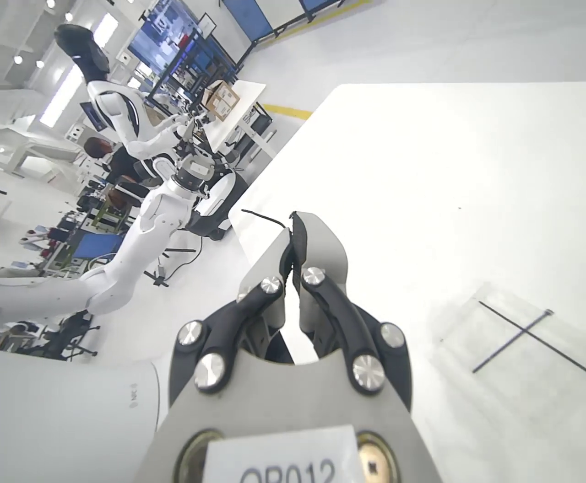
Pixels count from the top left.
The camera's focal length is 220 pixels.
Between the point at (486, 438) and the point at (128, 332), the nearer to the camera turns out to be the point at (486, 438).
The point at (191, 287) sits two hundred thirteen centimetres from the camera.
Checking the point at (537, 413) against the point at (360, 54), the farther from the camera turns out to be the point at (360, 54).
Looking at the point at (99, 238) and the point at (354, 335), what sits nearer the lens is the point at (354, 335).
